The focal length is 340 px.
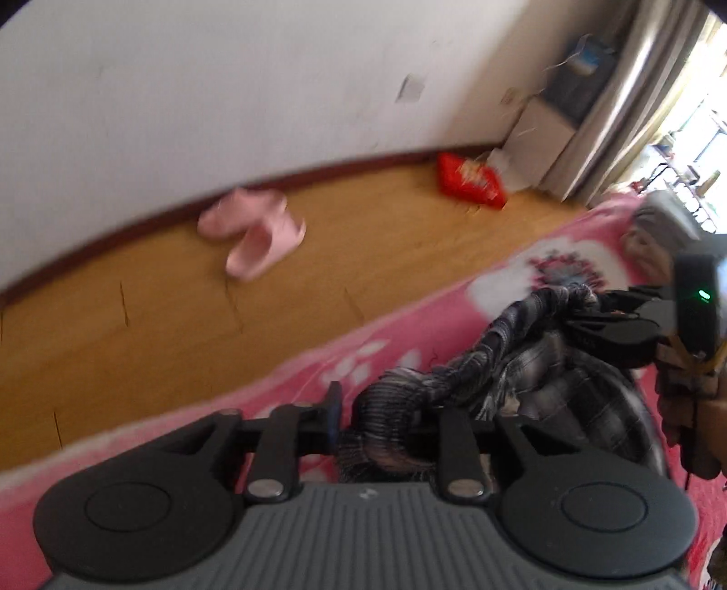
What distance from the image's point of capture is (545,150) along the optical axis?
1145 millimetres

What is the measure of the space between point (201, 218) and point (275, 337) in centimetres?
38.7

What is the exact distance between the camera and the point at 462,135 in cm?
114.3

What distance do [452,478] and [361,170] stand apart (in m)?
1.099

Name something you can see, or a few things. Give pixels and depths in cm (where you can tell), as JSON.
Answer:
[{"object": "wooden floor", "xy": [136, 327], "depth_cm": 65.4}, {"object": "dark grey plaid garment", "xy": [495, 363]}, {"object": "red packet", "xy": [473, 182], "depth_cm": 109.1}, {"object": "pink floral blanket", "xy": [291, 377], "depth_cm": 23.3}, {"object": "curtain", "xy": [605, 114], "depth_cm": 87.5}]

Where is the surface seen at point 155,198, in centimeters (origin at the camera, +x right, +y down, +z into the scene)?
(-54.4, -28.8, 71.5)

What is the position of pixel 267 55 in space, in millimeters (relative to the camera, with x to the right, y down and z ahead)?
(-217, -558, 563)

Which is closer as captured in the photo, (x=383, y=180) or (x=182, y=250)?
(x=182, y=250)

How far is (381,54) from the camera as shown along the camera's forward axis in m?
0.695

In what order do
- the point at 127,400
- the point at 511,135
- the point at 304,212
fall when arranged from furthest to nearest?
the point at 511,135, the point at 304,212, the point at 127,400

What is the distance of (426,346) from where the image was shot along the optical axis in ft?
0.843

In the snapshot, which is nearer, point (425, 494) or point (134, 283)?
point (425, 494)

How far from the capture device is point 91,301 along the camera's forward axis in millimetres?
644

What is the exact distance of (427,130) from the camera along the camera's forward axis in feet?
3.398

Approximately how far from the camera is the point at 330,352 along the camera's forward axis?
0.842ft

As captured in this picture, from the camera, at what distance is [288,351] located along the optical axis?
72.0cm

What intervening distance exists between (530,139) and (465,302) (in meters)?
1.280

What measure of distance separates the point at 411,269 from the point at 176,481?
876mm
